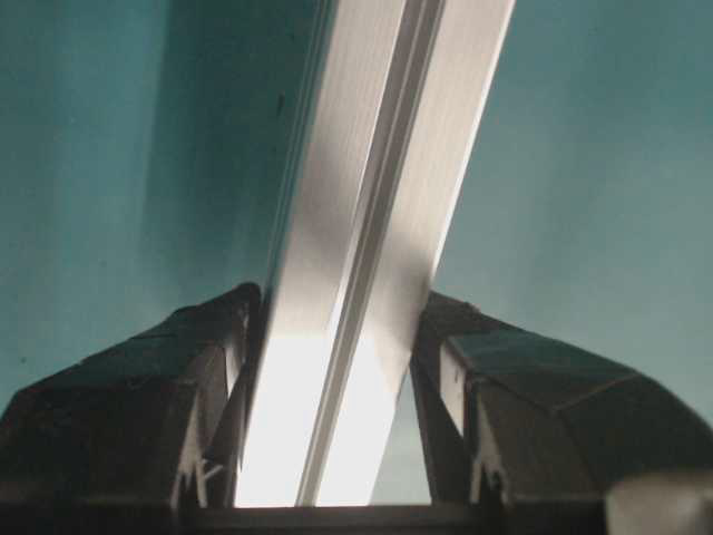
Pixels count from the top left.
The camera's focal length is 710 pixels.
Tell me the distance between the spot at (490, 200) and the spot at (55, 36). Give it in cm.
Roughly 15.1 cm.

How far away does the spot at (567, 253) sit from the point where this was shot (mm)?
Somewhere near 253 mm.

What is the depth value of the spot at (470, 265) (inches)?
Approximately 10.0 in.

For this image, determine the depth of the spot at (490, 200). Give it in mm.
Estimated at 246 mm.

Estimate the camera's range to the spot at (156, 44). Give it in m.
Around 0.220 m.

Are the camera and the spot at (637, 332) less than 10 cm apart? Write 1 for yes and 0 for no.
0

